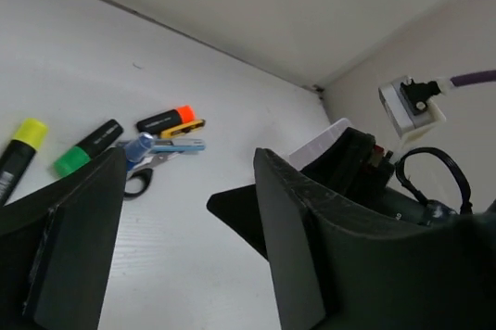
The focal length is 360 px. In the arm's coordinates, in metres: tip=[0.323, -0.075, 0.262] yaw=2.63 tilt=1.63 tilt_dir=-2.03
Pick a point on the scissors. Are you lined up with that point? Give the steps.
Scissors: at (141, 171)
Spot straight below the gripper: (2, 301)
Error right in the image ≈ 0.103 m
Error up in the image ≈ 0.167 m
Image right, in the arm's axes = (cos(yaw), sin(yaw)) = (cos(2.63), sin(2.63)) = (-0.872, 0.490)
Image up, in the arm's axes = (-sin(yaw), cos(yaw)) = (-0.490, -0.872)
Move = error right × image right + error up × image up = 0.103 × (-0.872, 0.490) + 0.167 × (-0.490, -0.872) = (-0.172, -0.095) m
Target = tip + move = (0.323, -0.075) + (-0.172, -0.095) = (0.151, -0.170) m
Distance to move = √((-0.172)² + (-0.095)²) = 0.196 m
Lined up (within 0.02 m)? 0.196 ≥ 0.02, so no
